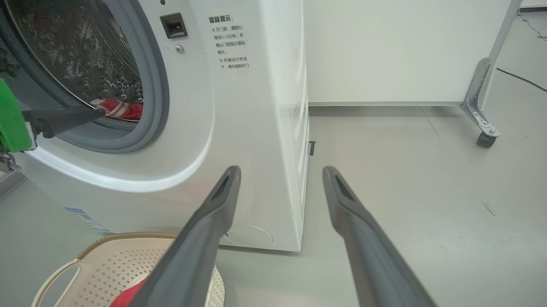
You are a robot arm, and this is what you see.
**Compute the depth of point [417, 244] in camera coordinates. Report lengths in inches. Roughly is fine.**
18 inches

**Is point [377, 127] in front of the white front-loading washing machine near [239, 106], as seen from the camera? Write 1 for yes and 0 for no.**
0

**What depth would a depth sensor at the camera report for point [75, 189] in inches? Roughly is fine.**
16 inches

**distance from camera to point [462, 151] in inches? Roughly is fine.**
25 inches

**closer to camera: point [357, 96] or point [385, 252]?**
point [385, 252]

**Estimate the true distance between the white front-loading washing machine near [239, 106] and point [377, 127]. Report lengths in inches. Roughly is fine.**
28 inches

